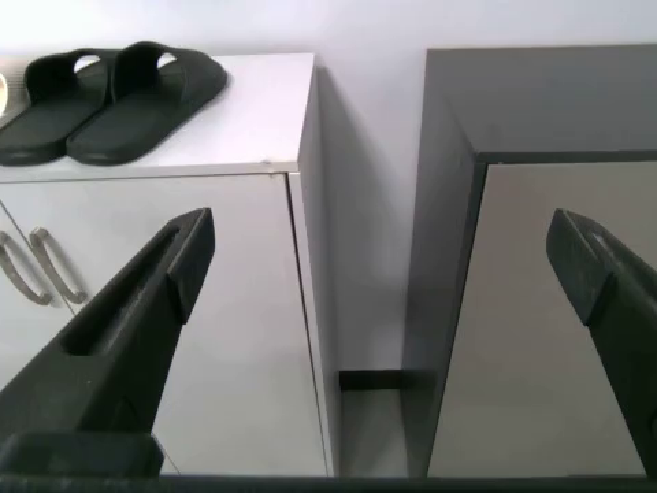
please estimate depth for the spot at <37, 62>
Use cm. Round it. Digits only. 44
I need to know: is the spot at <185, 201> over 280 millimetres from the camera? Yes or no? yes
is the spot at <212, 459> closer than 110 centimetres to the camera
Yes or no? yes
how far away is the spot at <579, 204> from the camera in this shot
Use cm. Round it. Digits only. 39
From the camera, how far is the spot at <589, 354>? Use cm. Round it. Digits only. 52
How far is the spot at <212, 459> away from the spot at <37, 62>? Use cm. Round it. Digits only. 58
